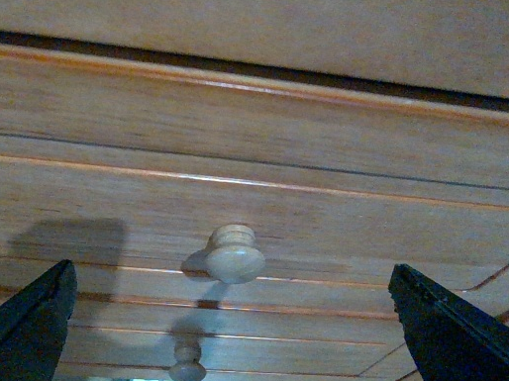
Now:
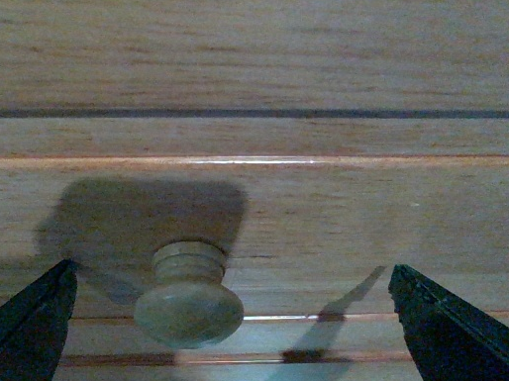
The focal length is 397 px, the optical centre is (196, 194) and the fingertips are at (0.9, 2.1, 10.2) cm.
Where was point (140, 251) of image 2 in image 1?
[207, 228]
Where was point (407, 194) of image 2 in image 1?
[357, 210]
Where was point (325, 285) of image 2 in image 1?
[306, 259]
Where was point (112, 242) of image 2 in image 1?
[194, 220]
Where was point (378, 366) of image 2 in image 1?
[326, 319]
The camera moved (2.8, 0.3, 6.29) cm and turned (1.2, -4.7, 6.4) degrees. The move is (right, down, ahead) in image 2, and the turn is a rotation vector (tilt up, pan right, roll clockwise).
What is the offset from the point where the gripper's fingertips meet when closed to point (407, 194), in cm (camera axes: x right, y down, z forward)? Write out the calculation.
Same point in image 1: (357, 210)
Lens distortion: small
Without the rotation = (357, 210) rotated by (-1.2, 4.7, -6.4) degrees = (398, 198)
Shift in x = 398 - 407 = -9 px, too small to triangulate
Depth: about 8.3 cm
Right of the camera = (x - centre x) * depth / focal length = (407 - 196) * 8.3 / 397 = 4.4 cm
Down from the camera = (y - centre y) * depth / focal length = (194 - 194) * 8.3 / 397 = 0.0 cm
Offset = (right, down, depth) - fingertips = (4.4, 0.0, 8.3) - (0.9, 2.1, 10.2) = (3.5, -2.1, -1.9) cm
Between the fingers? no
